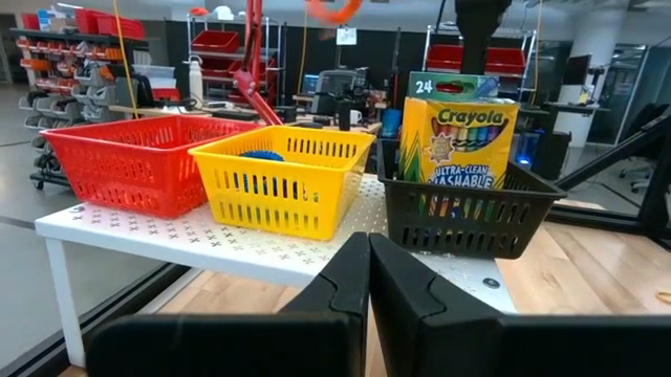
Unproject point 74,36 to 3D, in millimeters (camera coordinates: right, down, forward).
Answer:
(-1850, -1094, 2358)

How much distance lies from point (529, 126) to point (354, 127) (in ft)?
8.009

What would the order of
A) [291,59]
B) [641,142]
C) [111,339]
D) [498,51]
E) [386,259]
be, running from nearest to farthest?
[111,339], [386,259], [641,142], [498,51], [291,59]

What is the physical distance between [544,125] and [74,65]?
13.951 ft

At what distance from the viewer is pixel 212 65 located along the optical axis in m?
3.784

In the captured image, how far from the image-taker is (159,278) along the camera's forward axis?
0.383 meters

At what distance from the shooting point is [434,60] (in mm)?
4294

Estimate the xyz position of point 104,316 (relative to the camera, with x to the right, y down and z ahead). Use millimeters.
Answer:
(-221, 119, 318)

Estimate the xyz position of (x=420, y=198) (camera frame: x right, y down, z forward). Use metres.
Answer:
(0.051, 0.004, 0.210)

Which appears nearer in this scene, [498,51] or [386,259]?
[386,259]

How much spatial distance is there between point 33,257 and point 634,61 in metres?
5.681

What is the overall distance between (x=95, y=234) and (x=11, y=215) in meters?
3.093

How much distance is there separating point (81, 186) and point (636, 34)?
5.158 meters

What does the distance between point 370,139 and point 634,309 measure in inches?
16.21

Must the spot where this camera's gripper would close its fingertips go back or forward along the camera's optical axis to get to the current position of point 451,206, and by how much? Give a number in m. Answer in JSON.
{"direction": "forward", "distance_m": 0.101}

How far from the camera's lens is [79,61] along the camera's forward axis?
248.7cm

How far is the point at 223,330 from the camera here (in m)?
0.035

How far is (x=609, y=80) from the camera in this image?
384.4 centimetres

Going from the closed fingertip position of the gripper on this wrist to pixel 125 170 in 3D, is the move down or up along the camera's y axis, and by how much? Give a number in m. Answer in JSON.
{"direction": "up", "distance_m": 0.034}

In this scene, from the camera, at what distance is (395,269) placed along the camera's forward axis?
0.078m

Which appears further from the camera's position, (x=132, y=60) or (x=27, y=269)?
(x=132, y=60)

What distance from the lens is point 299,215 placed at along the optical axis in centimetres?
23.3

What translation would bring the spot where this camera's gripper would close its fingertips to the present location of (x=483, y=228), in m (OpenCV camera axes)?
(0.082, 0.004, 0.104)

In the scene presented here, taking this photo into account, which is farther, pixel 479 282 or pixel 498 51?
pixel 498 51

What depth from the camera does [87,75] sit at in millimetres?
2449

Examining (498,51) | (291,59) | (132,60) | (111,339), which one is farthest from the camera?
(291,59)

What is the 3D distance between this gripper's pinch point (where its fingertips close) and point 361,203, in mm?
212
